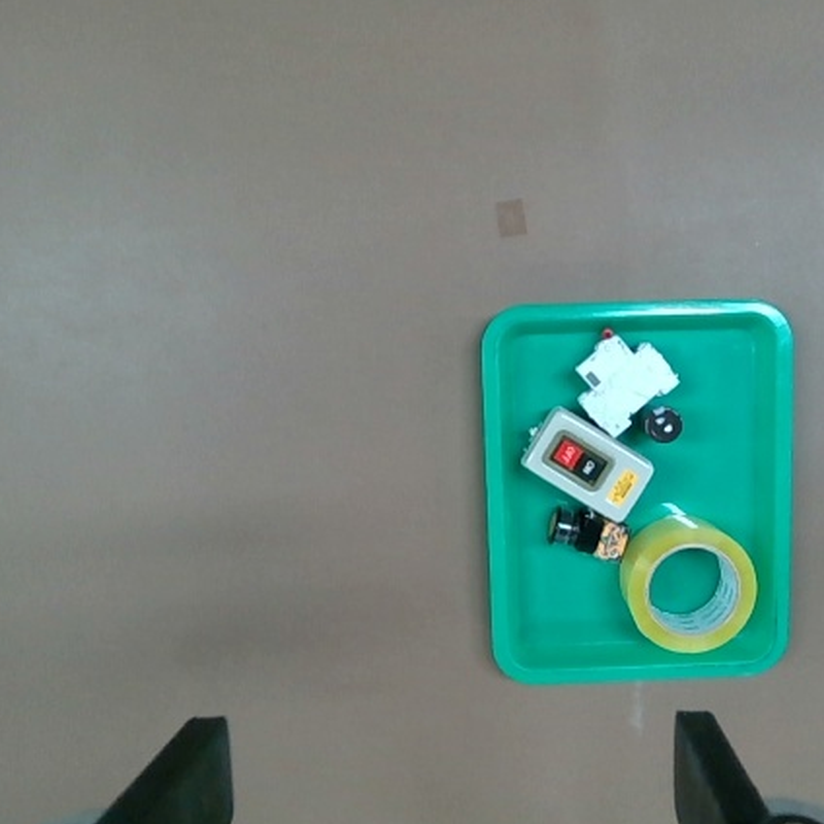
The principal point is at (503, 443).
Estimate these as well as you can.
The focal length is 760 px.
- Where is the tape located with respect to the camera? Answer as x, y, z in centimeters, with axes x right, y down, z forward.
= [16.8, 16.1, 65.0]
